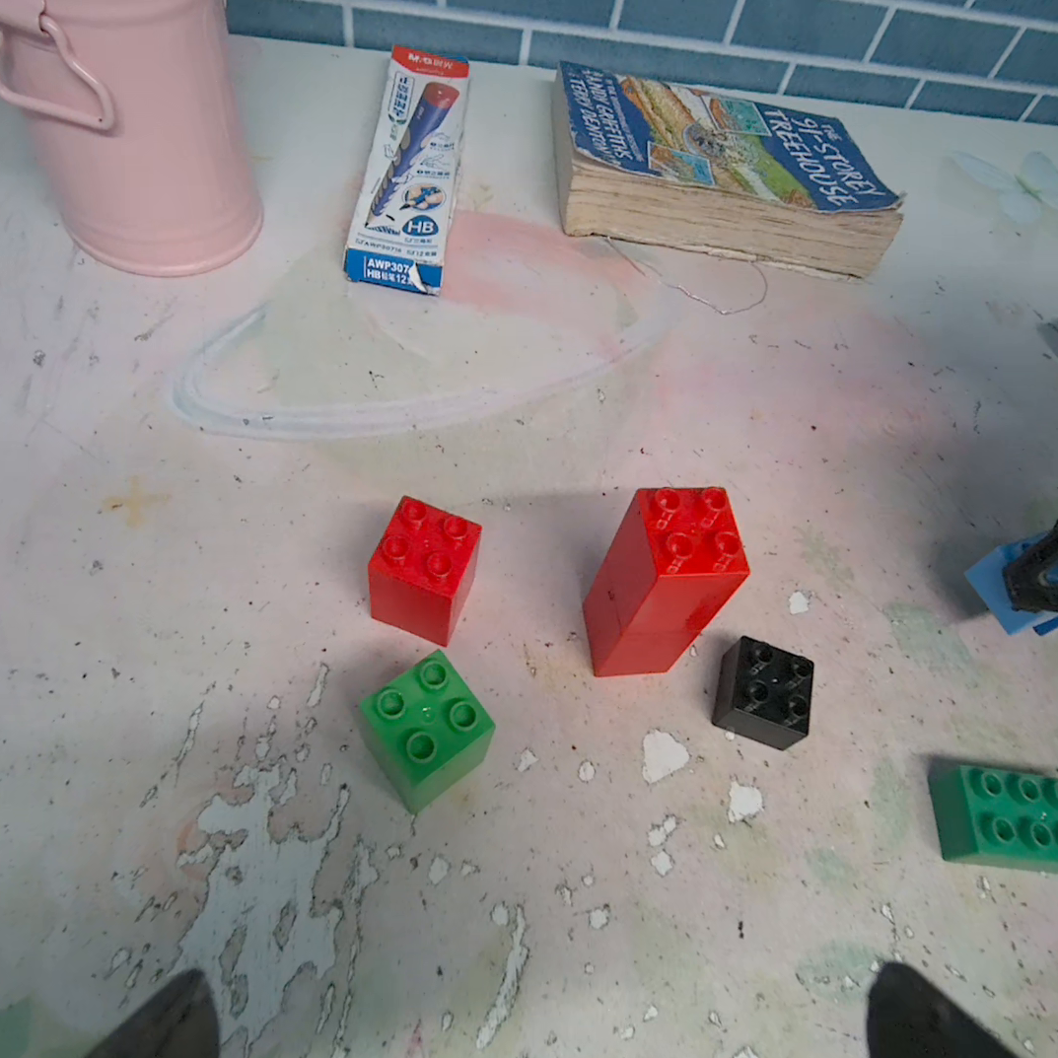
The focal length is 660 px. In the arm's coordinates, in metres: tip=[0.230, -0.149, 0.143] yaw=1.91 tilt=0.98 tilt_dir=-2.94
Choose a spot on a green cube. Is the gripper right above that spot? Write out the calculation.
Green cube: at (427, 728)
Spot straight below the gripper: (451, 980)
Offset right in the picture ≈ -0.016 m
Offset up in the picture ≈ 0.066 m
Picture right, in the arm's axes = (cos(yaw), sin(yaw)) = (cos(1.91), sin(1.91)) = (-0.333, 0.943)
Picture up, in the arm's axes = (-sin(yaw), cos(yaw)) = (-0.943, -0.333)
Move = offset right * picture right + offset up * picture up = -0.016 * (-0.333, 0.943) + 0.066 * (-0.943, -0.333) = (-0.057, -0.037) m
Target = tip + move = (0.230, -0.149) + (-0.057, -0.037) = (0.173, -0.186) m
Distance to move = sqrt((-0.057)^2 + (-0.037)^2) = 0.068 m
Lined up (within 0.02 m)? 0.068 >= 0.02, so no
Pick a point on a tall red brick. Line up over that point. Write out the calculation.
Tall red brick: at (669, 580)
Spot straight below the gripper: (451, 980)
Offset right in the picture ≈ 0.055 m
Offset up in the picture ≈ 0.105 m
Picture right, in the arm's axes = (cos(yaw), sin(yaw)) = (cos(1.91), sin(1.91)) = (-0.333, 0.943)
Picture up, in the arm's axes = (-sin(yaw), cos(yaw)) = (-0.943, -0.333)
Move = offset right * picture right + offset up * picture up = 0.055 * (-0.333, 0.943) + 0.105 * (-0.943, -0.333) = (-0.117, 0.017) m
Target = tip + move = (0.230, -0.149) + (-0.117, 0.017) = (0.113, -0.132) m
Distance to move = sqrt((-0.117)^2 + 0.017^2) = 0.118 m
Lined up before the move (within 0.02 m)? 0.118 >= 0.02, so no
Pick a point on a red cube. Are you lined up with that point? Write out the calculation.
Red cube: at (422, 565)
Spot straight below the gripper: (451, 980)
Offset right in the picture ≈ -0.022 m
Offset up in the picture ≈ 0.121 m
Picture right, in the arm's axes = (cos(yaw), sin(yaw)) = (cos(1.91), sin(1.91)) = (-0.333, 0.943)
Picture up, in the arm's axes = (-sin(yaw), cos(yaw)) = (-0.943, -0.333)
Move = offset right * picture right + offset up * picture up = -0.022 * (-0.333, 0.943) + 0.121 * (-0.943, -0.333) = (-0.107, -0.061) m
Target = tip + move = (0.230, -0.149) + (-0.107, -0.061) = (0.123, -0.210) m
Distance to move = sqrt((-0.107)^2 + (-0.061)^2) = 0.123 m
Lined up (within 0.02 m)? 0.123 >= 0.02, so no
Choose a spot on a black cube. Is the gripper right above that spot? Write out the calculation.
Black cube: at (762, 693)
Spot straight below the gripper: (451, 980)
Offset right in the picture ≈ 0.112 m
Offset up in the picture ≈ 0.092 m
Picture right, in the arm's axes = (cos(yaw), sin(yaw)) = (cos(1.91), sin(1.91)) = (-0.333, 0.943)
Picture up, in the arm's axes = (-sin(yaw), cos(yaw)) = (-0.943, -0.333)
Move = offset right * picture right + offset up * picture up = 0.112 * (-0.333, 0.943) + 0.092 * (-0.943, -0.333) = (-0.124, 0.075) m
Target = tip + move = (0.230, -0.149) + (-0.124, 0.075) = (0.106, -0.074) m
Distance to move = sqrt((-0.124)^2 + 0.075^2) = 0.145 m
Lined up (within 0.02 m)? 0.145 >= 0.02, so no
